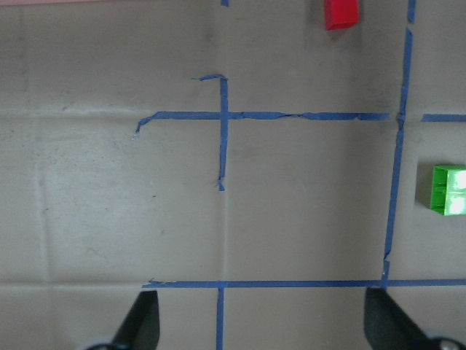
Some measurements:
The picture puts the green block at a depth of 43.7 cm.
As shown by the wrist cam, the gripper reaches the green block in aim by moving up.
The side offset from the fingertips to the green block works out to 26.5 cm right.
